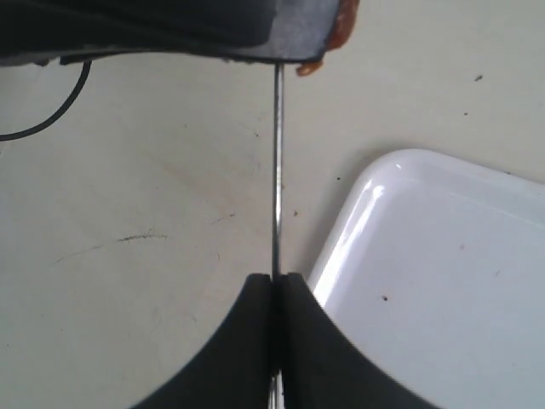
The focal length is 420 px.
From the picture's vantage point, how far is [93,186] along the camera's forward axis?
386 mm

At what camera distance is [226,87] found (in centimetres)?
30.1

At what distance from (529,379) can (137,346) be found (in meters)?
0.241

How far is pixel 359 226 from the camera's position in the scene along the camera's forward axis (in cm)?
21.1

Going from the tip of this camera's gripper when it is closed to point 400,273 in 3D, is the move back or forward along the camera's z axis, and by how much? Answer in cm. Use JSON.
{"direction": "forward", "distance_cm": 7.5}

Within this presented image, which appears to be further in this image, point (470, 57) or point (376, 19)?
point (376, 19)

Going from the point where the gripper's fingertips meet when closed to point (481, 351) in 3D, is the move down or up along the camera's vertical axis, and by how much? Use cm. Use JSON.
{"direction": "down", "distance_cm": 3.2}

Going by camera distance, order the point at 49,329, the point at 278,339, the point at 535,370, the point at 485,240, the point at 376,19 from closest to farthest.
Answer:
the point at 278,339 < the point at 535,370 < the point at 485,240 < the point at 376,19 < the point at 49,329

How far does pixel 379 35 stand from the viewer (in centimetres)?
23.1

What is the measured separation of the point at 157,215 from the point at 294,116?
135mm

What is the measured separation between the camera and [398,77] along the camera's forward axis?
0.718ft

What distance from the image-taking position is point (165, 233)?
30.9 cm

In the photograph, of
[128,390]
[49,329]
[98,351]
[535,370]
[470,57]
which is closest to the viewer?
[535,370]

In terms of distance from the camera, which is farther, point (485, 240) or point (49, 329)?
point (49, 329)

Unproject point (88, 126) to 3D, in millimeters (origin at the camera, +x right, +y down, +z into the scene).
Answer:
(-179, -60, 414)

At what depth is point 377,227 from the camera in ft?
0.679

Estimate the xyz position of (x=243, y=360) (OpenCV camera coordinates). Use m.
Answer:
(-0.005, 0.031, 0.075)

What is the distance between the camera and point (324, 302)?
213 mm

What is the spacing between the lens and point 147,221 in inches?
12.80

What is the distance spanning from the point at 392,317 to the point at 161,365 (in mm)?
165

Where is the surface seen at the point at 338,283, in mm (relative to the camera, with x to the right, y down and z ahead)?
(34, 48, 212)

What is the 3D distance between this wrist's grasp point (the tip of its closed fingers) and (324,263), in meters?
0.098

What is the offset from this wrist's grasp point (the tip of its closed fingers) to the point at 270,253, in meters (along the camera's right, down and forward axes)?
(-0.002, 0.005, 0.126)

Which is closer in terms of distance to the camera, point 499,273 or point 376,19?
point 499,273

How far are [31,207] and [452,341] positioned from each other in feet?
1.426

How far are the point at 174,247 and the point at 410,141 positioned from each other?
177 millimetres

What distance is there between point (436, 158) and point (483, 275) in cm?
5.4
